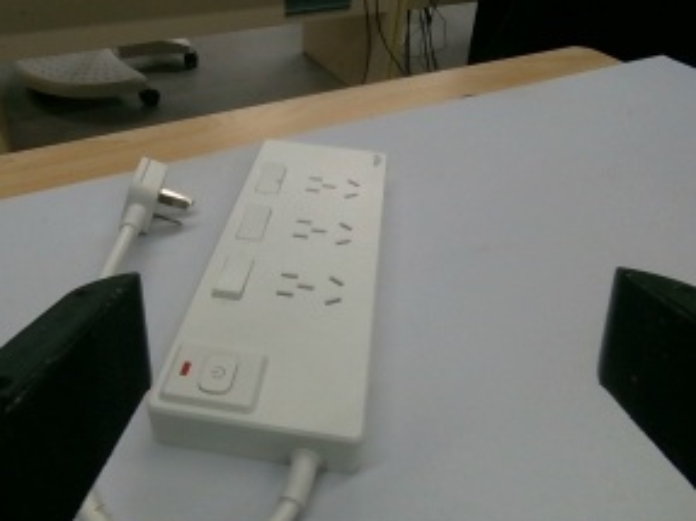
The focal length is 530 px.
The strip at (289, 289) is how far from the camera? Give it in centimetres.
25.3 centimetres.
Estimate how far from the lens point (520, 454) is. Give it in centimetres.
22.9 centimetres.
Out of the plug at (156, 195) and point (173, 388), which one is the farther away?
The plug at (156, 195).
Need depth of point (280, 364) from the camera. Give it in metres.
0.220 metres.
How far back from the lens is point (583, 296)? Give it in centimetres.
30.6 centimetres.
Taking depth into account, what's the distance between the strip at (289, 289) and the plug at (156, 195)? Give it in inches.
4.1 inches.
